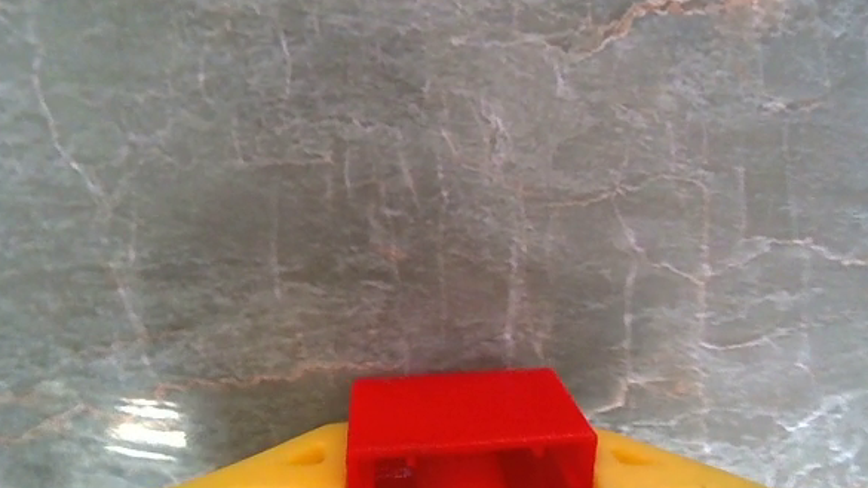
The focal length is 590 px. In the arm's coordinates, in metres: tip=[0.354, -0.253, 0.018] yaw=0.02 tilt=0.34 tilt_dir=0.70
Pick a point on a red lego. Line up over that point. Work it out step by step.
Red lego: at (471, 441)
Going straight down, the gripper lands at: (467, 457)
Gap right in the image ≈ -0.004 m
Gap up in the image ≈ 0.015 m
Image right, in the arm's axes = (cos(yaw), sin(yaw)) = (cos(0.02), sin(0.02)) = (1.000, 0.020)
Image up, in the arm's axes = (-sin(yaw), cos(yaw)) = (-0.020, 1.000)
Move = gap right × image right + gap up × image up = -0.004 × (1.000, 0.020) + 0.015 × (-0.020, 1.000) = (-0.004, 0.015) m
Target = tip + move = (0.354, -0.253) + (-0.004, 0.015) = (0.350, -0.238) m
Distance to move = √((-0.004)² + 0.015²) = 0.016 m
Lined up before the move (within 0.02 m)? 0.016 < 0.02, so yes
